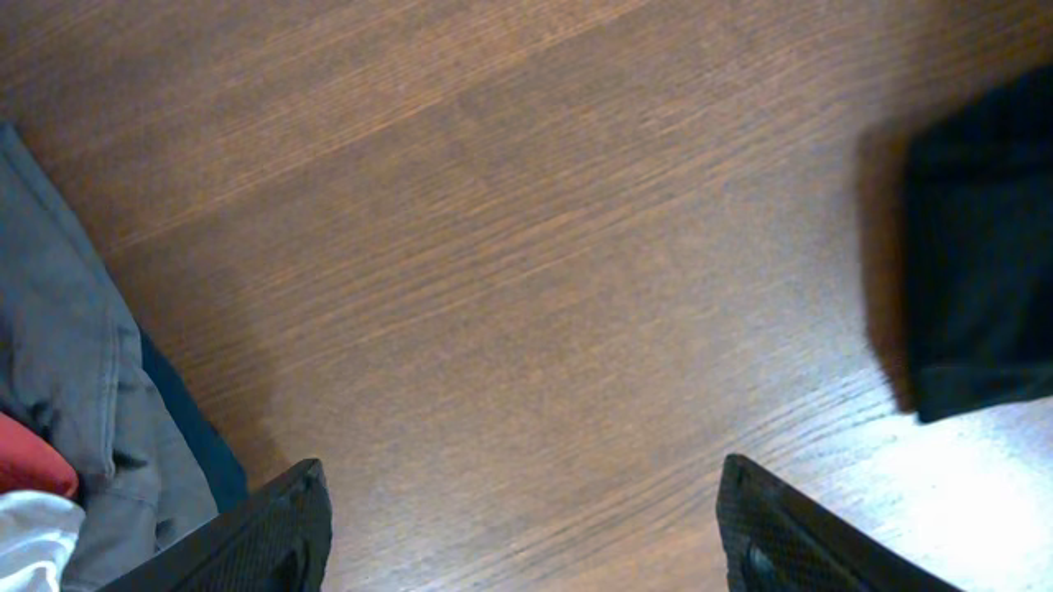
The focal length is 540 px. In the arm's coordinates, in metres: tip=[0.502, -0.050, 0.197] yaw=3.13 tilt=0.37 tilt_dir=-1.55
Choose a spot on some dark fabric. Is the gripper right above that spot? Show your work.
Dark fabric: at (978, 183)
Going straight down, the gripper lands at: (531, 324)
Gap right in the picture: about 0.224 m
Gap up in the picture: about 0.078 m
Picture right, in the arm's axes = (cos(yaw), sin(yaw)) = (cos(3.13), sin(3.13)) = (-1.000, 0.012)
Picture up, in the arm's axes = (-sin(yaw), cos(yaw)) = (-0.012, -1.000)
Move = gap right * picture right + gap up * picture up = 0.224 * (-1.000, 0.012) + 0.078 * (-0.012, -1.000) = (-0.225, -0.075) m
Target = tip + move = (0.502, -0.050) + (-0.225, -0.075) = (0.277, -0.125) m
Distance to move = sqrt((-0.225)^2 + (-0.075)^2) = 0.237 m
Lined up (within 0.02 m)? 0.237 >= 0.02, so no
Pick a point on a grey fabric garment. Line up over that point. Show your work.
Grey fabric garment: at (78, 392)
Going straight down, the gripper lands at: (531, 324)
Gap right in the picture: about -0.200 m
Gap up in the picture: about -0.023 m
Picture right, in the arm's axes = (cos(yaw), sin(yaw)) = (cos(3.13), sin(3.13)) = (-1.000, 0.012)
Picture up, in the arm's axes = (-sin(yaw), cos(yaw)) = (-0.012, -1.000)
Move = gap right * picture right + gap up * picture up = -0.200 * (-1.000, 0.012) + (-0.023) * (-0.012, -1.000) = (0.200, 0.021) m
Target = tip + move = (0.502, -0.050) + (0.200, 0.021) = (0.702, -0.029) m
Distance to move = sqrt(0.200^2 + 0.021^2) = 0.201 m
Lined up before the move (within 0.02 m)? 0.201 >= 0.02, so no
